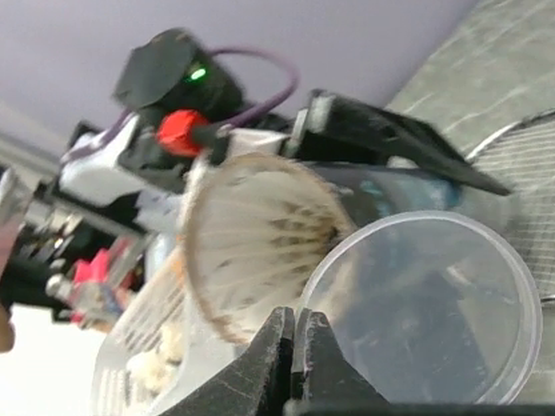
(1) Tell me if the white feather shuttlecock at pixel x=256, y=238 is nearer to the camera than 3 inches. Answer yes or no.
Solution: no
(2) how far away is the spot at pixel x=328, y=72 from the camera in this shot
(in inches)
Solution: I'd say 32.0 inches.
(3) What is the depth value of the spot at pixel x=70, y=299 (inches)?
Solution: It's roughly 45.9 inches from the lens.
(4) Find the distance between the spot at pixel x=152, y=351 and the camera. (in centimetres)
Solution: Estimated at 105.6 centimetres.
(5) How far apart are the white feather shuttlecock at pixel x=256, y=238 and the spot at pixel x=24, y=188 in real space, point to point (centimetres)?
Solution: approx 98.1 centimetres
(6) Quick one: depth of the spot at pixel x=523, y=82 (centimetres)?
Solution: 61.9 centimetres.
